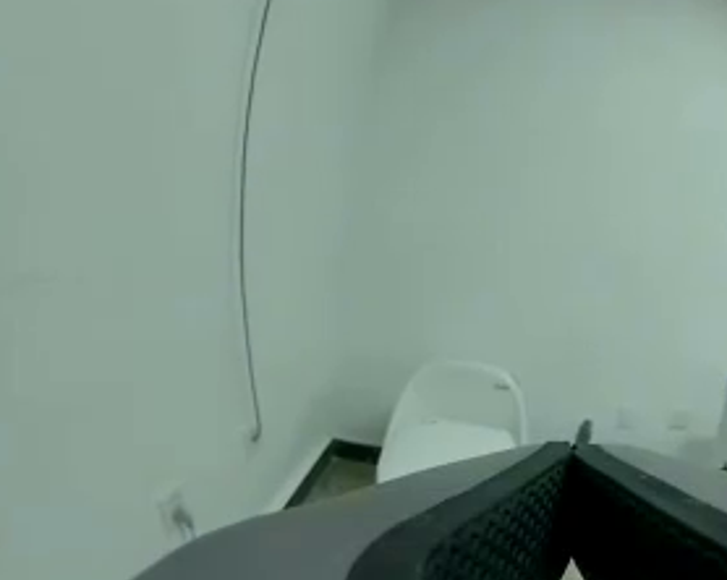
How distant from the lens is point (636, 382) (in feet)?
4.53

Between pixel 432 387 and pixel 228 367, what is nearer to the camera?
pixel 228 367

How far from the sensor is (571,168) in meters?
1.35

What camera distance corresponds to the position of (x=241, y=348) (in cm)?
115.6

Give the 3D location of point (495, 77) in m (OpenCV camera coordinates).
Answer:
(0.465, -0.865, 1.406)

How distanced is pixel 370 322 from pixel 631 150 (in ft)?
4.29

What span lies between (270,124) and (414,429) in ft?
3.18

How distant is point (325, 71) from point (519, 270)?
3.300 feet

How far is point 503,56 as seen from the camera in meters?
1.38

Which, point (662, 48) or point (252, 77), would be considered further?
point (662, 48)

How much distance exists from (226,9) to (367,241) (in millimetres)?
1044

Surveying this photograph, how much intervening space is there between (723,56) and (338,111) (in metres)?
1.65

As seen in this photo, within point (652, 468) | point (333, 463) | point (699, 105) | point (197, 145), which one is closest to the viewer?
point (652, 468)

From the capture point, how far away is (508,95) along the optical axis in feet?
4.59

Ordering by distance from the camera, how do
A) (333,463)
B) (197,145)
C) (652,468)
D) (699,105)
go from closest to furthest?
(652,468) → (197,145) → (699,105) → (333,463)

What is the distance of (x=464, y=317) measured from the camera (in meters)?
1.59

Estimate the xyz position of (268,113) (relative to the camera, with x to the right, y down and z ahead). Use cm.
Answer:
(-26.4, -43.1, 102.0)

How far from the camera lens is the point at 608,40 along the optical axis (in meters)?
1.21

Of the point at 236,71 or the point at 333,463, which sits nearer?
the point at 236,71

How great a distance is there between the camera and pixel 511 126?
1414 mm

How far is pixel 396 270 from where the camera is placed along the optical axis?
1654mm

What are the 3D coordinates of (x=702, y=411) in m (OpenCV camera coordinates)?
(1.428, 0.615, 1.284)

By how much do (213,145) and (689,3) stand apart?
1895mm
